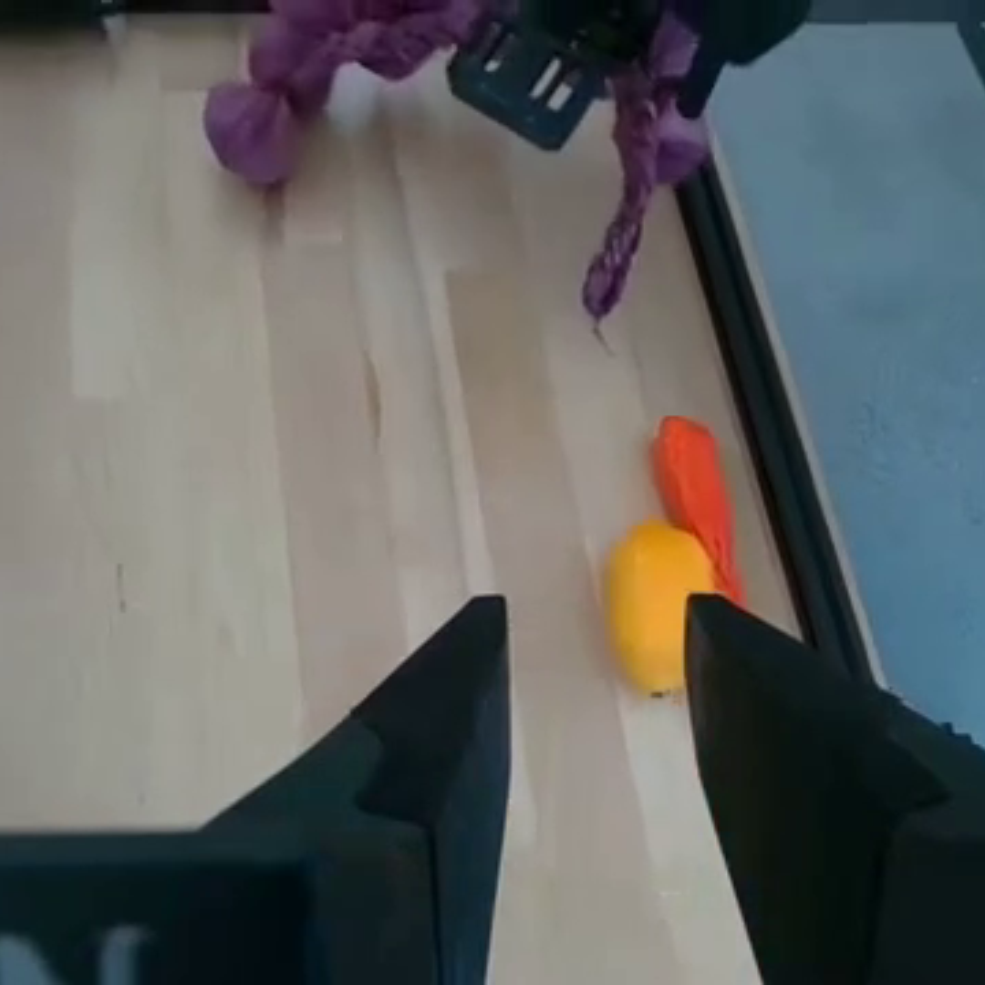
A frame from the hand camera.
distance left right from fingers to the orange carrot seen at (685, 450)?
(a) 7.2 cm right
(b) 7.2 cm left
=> a
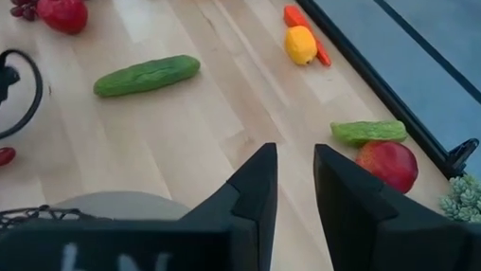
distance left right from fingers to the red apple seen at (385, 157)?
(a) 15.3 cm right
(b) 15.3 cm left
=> a
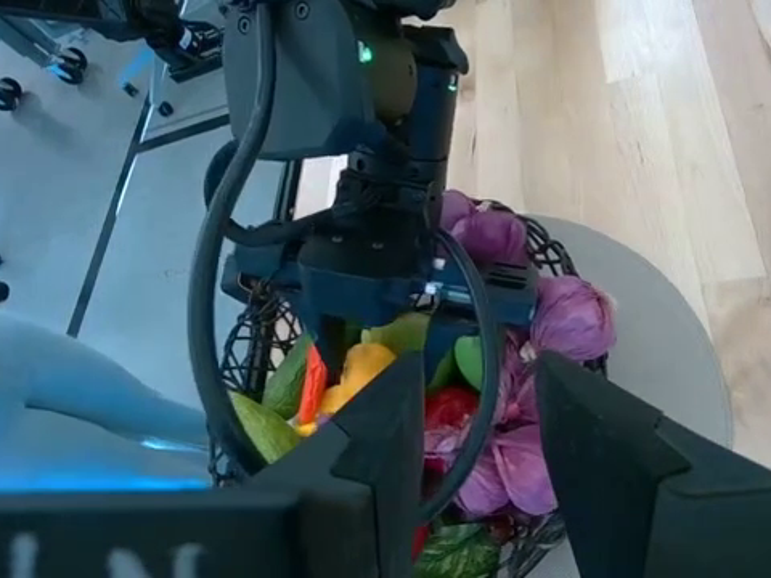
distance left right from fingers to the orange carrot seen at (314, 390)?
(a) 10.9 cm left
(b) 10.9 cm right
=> a
